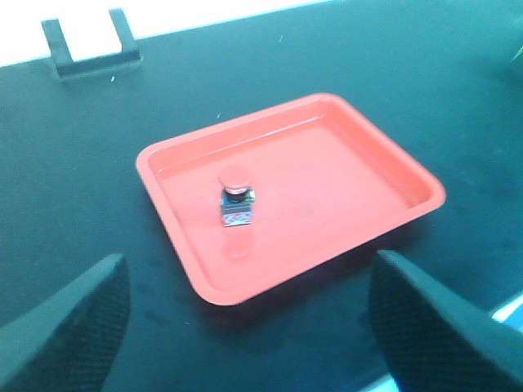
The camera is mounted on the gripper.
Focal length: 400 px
Q: How far apart are the fingertips and the red tray at (335, 184) in m?
A: 0.443
